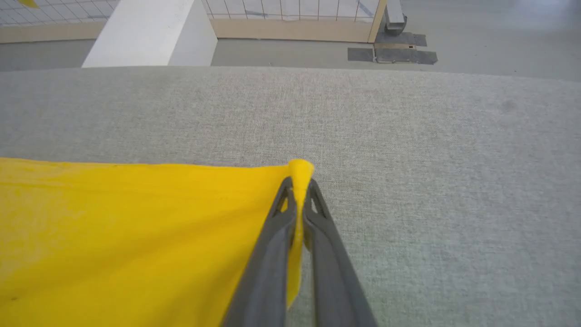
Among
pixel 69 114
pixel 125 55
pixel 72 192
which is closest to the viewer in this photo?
pixel 72 192

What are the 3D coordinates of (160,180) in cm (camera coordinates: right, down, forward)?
(-8.1, 1.0, 13.8)

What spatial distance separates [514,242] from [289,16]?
66.6 cm

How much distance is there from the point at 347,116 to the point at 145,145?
13.9 cm

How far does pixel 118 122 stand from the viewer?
158 mm

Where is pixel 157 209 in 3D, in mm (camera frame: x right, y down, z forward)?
(-77, 26, 129)

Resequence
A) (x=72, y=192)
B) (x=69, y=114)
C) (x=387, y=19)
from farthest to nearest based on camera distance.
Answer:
1. (x=387, y=19)
2. (x=69, y=114)
3. (x=72, y=192)

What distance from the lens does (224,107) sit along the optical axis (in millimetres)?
161

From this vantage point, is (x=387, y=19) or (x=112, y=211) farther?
(x=387, y=19)

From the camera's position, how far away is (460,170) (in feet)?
0.441

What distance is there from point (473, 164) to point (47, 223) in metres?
0.258

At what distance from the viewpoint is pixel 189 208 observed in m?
0.129

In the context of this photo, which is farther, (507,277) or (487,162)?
(487,162)

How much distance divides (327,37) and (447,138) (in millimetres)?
624

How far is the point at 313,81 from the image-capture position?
0.564 feet

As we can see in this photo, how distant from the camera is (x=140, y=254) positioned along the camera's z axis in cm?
11.5

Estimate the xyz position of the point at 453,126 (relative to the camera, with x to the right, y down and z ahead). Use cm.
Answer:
(10.9, -2.5, 14.9)

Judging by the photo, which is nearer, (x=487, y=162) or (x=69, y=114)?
(x=487, y=162)

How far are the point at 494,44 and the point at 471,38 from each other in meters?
0.067

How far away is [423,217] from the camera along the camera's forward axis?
4.86 inches

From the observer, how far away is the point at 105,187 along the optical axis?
0.136 metres

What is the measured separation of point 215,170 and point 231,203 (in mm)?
24

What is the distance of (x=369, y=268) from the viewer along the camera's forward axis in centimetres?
11.4
